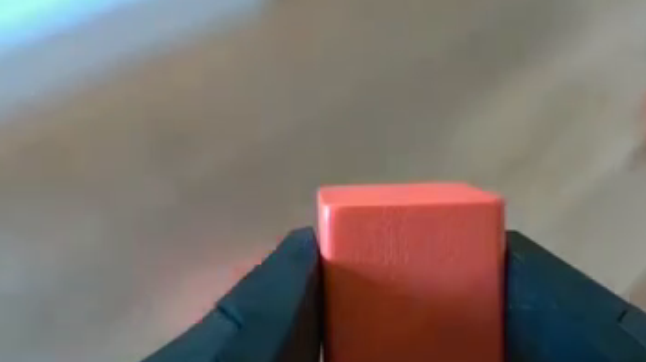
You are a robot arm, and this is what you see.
Q: which is deeper the spot at <52, 35> or the red cube @ <409, 285>
Tell me briefly.
A: That's the spot at <52, 35>.
Q: The spot at <472, 173> is how far from the camera in inches? No need to be exact. Tell me briefly.
A: Somewhere near 10 inches.
Q: How far is the spot at <142, 135> from where the picture was taken in inches? No need to be exact. Tell me briefly.
A: Looks like 9 inches.
Q: Can you estimate how far the spot at <197, 109> is from the red cube @ <409, 285> in inches? No need to be exact. Tell me briefly.
A: Roughly 6 inches.
Q: Distance from the spot at <324, 239> to the spot at <472, 173> in inches? No need to be exact. Tell me briefly.
A: 6 inches or so.
